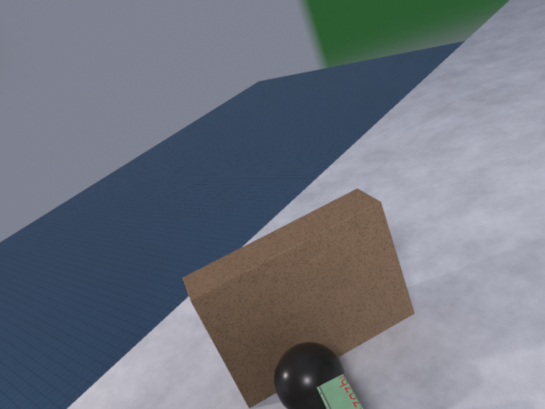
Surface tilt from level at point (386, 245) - 90°
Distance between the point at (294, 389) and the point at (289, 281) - 3 inches
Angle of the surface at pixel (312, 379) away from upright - 41°
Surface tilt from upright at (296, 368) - 65°
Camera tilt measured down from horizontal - 24°
